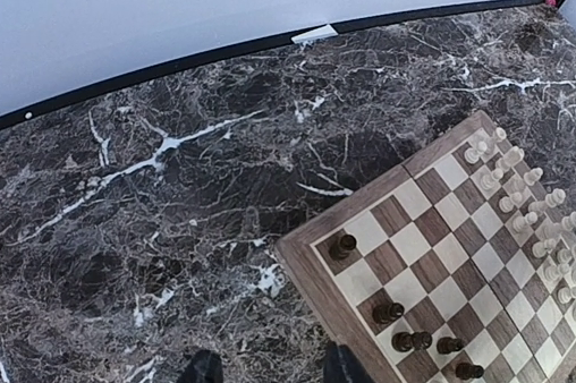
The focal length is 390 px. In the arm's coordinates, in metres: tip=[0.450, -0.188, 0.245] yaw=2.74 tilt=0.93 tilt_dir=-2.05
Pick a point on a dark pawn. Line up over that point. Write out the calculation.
Dark pawn: pixel (346, 244)
Going straight down, the gripper lands at: (242, 358)
Offset right in the image ≈ 0.076 m
Offset up in the image ≈ 0.084 m
Image right, in the arm's axes = (cos(yaw), sin(yaw)) = (cos(2.74), sin(2.74)) = (-0.920, 0.391)
Image up, in the arm's axes = (-sin(yaw), cos(yaw)) = (-0.391, -0.920)
Move = offset right × image right + offset up × image up = 0.076 × (-0.920, 0.391) + 0.084 × (-0.391, -0.920) = (-0.103, -0.048) m
Target = tip + move = (0.450, -0.188) + (-0.103, -0.048) = (0.347, -0.236) m
Distance to move = √((-0.103)² + (-0.048)²) = 0.114 m
Lined up to begin with (within 0.02 m)? 0.114 ≥ 0.02, so no
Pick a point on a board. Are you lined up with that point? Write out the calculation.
Board: pixel (439, 252)
Going straight down, the gripper lands at: (242, 358)
Offset right in the image ≈ 0.174 m
Offset up in the image ≈ 0.082 m
Image right, in the arm's axes = (cos(yaw), sin(yaw)) = (cos(2.74), sin(2.74)) = (-0.920, 0.391)
Image up, in the arm's axes = (-sin(yaw), cos(yaw)) = (-0.391, -0.920)
Move = offset right × image right + offset up × image up = 0.174 × (-0.920, 0.391) + 0.082 × (-0.391, -0.920) = (-0.192, -0.007) m
Target = tip + move = (0.450, -0.188) + (-0.192, -0.007) = (0.258, -0.195) m
Distance to move = √((-0.192)² + (-0.007)²) = 0.192 m
Lined up (within 0.02 m)? 0.192 ≥ 0.02, so no
